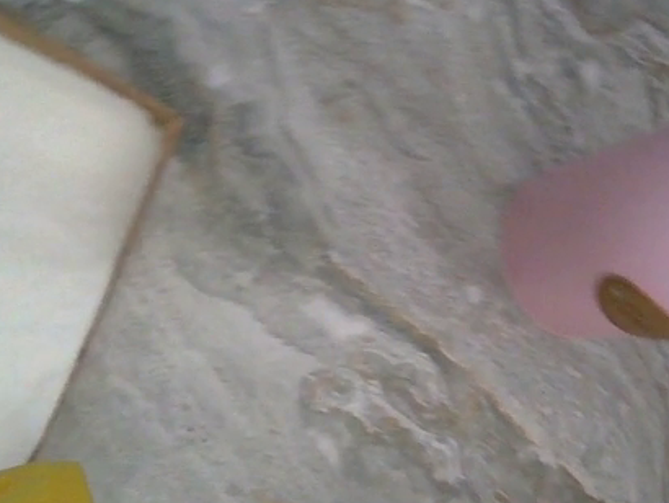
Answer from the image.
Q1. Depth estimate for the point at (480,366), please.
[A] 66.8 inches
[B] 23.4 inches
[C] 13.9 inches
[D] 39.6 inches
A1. [C]

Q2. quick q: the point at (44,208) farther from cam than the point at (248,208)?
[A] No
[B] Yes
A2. [A]

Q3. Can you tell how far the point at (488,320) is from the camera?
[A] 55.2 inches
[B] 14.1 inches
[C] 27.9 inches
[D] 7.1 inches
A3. [B]

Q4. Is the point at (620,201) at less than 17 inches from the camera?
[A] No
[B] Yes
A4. [B]

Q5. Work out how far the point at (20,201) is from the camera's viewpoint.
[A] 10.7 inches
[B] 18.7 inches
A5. [A]

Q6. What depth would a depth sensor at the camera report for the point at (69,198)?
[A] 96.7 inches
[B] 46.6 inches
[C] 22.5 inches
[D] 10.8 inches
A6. [D]

